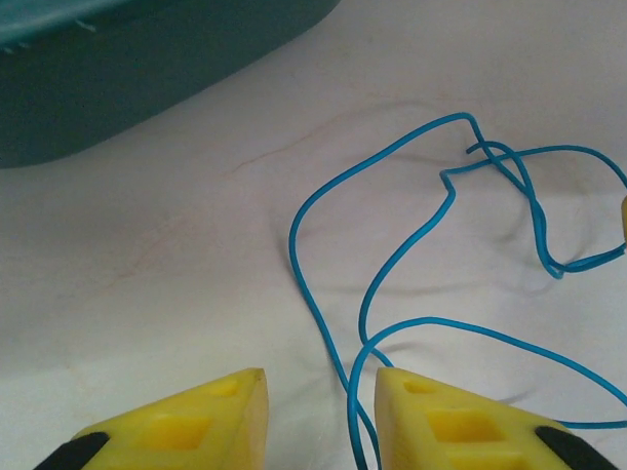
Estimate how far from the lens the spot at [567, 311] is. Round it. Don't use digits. Six inches.
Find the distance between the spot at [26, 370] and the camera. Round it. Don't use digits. Four inches.
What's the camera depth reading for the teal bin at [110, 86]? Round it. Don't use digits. Three inches.
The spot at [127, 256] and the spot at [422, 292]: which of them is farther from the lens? The spot at [422, 292].
